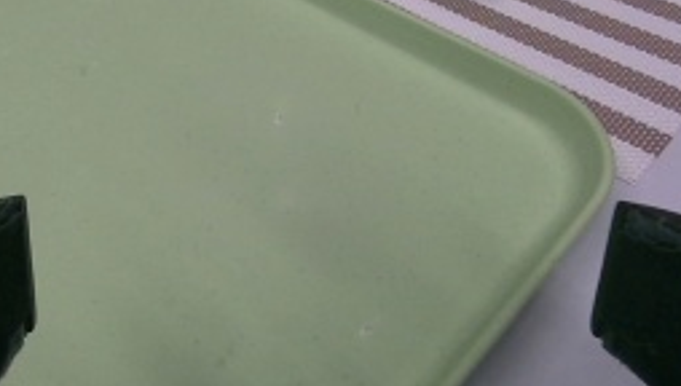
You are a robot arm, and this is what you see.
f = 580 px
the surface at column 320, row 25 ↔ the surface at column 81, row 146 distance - 10.0 cm.
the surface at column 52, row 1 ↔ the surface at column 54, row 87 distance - 5.7 cm.
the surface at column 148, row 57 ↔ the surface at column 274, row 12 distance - 5.3 cm.
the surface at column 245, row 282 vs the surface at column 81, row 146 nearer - The surface at column 245, row 282.
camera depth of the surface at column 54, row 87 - 20.1 cm.
